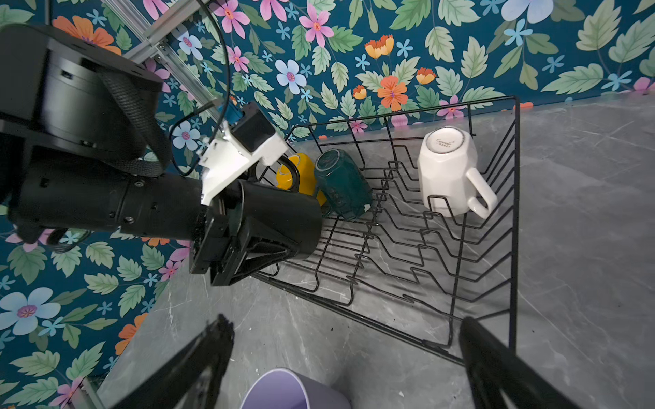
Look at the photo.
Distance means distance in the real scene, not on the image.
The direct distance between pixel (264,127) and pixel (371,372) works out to 12.5 in.
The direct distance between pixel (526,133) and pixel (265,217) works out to 18.2 in.
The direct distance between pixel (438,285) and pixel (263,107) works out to 26.6 in.
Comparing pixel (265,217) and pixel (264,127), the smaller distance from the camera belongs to pixel (264,127).
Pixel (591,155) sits 13.6 in from the camera.
